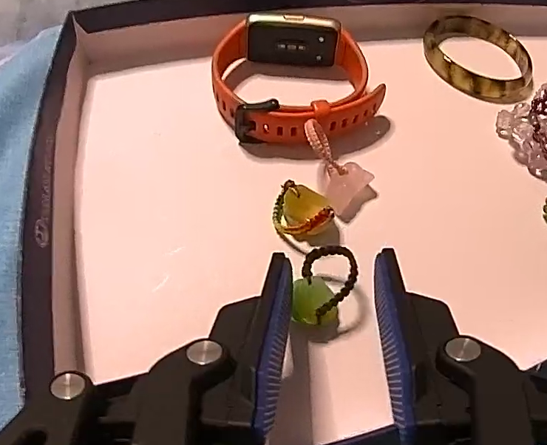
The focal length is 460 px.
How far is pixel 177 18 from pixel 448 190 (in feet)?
0.464

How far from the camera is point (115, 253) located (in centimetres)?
15.0

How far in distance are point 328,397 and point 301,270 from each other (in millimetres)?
40

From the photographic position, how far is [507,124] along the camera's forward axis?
0.592 feet

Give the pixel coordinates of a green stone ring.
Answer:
[320, 298]

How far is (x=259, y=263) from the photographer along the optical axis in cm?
15.0

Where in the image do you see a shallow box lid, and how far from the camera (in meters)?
(61,117), 0.160 meters

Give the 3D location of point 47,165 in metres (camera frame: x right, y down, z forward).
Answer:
(-0.077, -0.016, 0.140)

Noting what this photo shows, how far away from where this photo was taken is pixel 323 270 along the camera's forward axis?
0.150 m

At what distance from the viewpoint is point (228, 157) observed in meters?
0.173

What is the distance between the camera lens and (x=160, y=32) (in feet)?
0.634

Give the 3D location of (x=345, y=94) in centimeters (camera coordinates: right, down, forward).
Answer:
(3.2, -5.6, 19.4)

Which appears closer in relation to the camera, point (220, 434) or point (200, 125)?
point (220, 434)

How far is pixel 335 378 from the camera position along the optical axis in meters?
0.131

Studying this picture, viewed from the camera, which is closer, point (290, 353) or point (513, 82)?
point (290, 353)

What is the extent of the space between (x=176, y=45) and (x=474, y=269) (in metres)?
0.161

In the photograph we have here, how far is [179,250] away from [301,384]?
59 millimetres

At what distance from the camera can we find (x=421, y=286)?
14.6 cm

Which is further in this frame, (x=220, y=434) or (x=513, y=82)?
(x=513, y=82)
